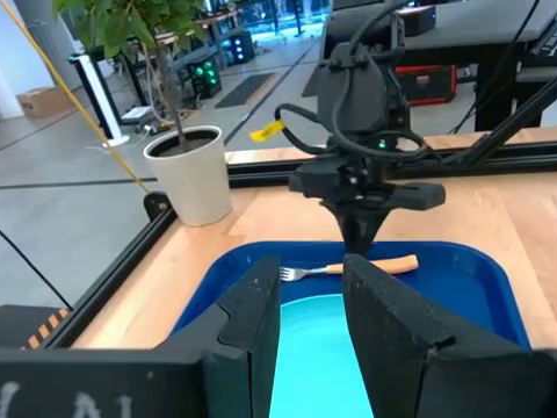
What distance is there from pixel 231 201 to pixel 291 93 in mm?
3881

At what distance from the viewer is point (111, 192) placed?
9.975 feet

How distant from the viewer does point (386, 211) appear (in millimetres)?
399

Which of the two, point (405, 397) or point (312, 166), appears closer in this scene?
point (405, 397)

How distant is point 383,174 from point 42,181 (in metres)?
3.933

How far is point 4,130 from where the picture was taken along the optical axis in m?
5.440

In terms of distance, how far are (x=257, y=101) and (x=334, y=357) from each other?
164.79 inches

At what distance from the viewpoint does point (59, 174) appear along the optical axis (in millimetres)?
3612

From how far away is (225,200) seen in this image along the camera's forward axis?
64.5 centimetres

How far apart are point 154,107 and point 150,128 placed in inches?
17.67

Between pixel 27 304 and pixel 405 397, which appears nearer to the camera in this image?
pixel 405 397

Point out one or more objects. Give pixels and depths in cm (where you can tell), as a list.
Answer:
- tray (461, 279): 42.7 cm
- fork (335, 269)

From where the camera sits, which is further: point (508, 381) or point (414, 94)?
point (414, 94)

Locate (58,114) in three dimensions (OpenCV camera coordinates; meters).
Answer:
(-3.373, -1.451, 5.715)

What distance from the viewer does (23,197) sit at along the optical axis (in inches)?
128.63

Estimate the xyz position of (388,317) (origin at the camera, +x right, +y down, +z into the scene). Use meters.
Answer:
(0.021, 0.021, 0.073)

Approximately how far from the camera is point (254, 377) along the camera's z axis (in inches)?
2.51

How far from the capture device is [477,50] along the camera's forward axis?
834 millimetres
